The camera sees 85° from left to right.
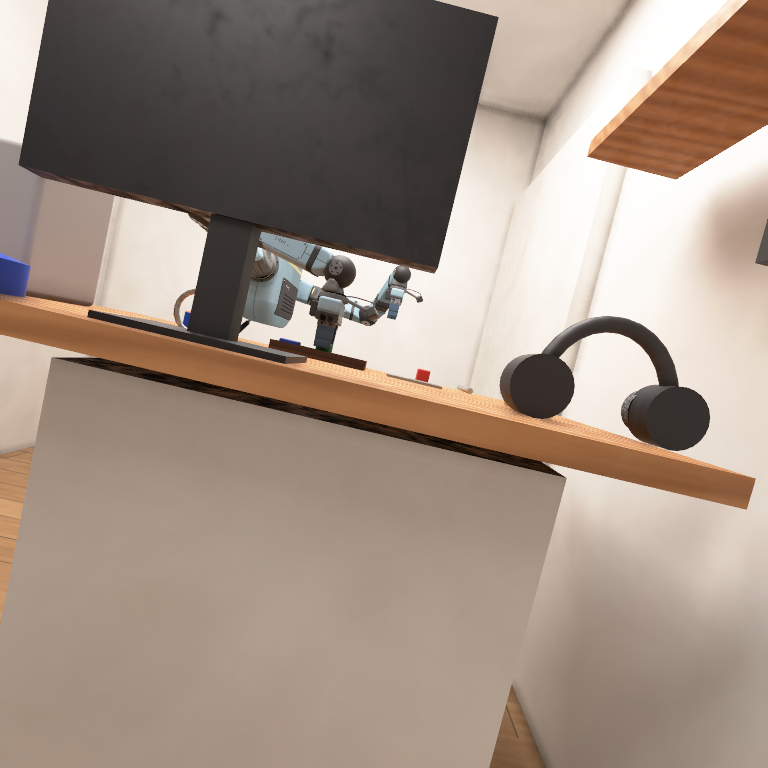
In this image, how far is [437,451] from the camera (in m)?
0.570

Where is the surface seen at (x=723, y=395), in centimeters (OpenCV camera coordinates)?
(67.4, 2.3, 82.1)

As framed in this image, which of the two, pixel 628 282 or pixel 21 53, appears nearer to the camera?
pixel 628 282

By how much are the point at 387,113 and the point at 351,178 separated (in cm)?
10.2

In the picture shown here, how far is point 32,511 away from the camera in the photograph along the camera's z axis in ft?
1.863

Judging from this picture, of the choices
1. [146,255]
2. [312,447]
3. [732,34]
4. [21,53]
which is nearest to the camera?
[312,447]

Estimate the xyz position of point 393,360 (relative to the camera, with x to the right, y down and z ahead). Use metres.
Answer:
(0.062, -0.153, 2.689)

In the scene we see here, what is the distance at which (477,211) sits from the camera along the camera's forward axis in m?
2.637

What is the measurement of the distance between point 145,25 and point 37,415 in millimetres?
2527

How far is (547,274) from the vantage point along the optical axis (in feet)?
5.749

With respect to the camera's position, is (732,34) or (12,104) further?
(12,104)

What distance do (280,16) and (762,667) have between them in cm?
118.6

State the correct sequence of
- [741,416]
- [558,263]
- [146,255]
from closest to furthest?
1. [741,416]
2. [558,263]
3. [146,255]

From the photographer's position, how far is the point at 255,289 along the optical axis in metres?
1.575

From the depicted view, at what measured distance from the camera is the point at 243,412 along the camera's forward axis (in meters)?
0.563

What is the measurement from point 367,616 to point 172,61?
815 millimetres

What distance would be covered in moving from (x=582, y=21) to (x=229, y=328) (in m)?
2.313

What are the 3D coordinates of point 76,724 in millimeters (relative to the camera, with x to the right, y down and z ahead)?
(-437, 483, 587)

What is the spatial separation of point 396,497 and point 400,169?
45.8cm

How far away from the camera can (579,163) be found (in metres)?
1.688

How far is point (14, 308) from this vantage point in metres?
0.482

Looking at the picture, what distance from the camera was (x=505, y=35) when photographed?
2.049m

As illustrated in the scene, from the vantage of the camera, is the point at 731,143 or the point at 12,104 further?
the point at 12,104
